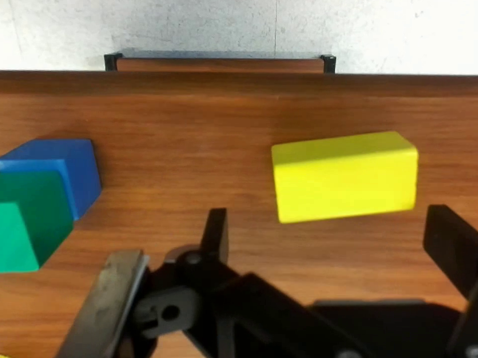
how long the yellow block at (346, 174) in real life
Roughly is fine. 6 centimeters
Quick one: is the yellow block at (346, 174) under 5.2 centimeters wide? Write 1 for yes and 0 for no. 1
